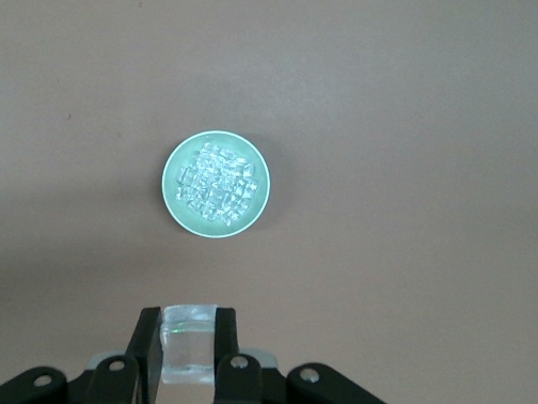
**What's the camera's distance to the bowl at pixel (185, 156) (cm)? Just the number.**
54

**Planning a pinch grasp on the bowl at pixel (185, 156): how wide is it (cm)? Just the number.**
14

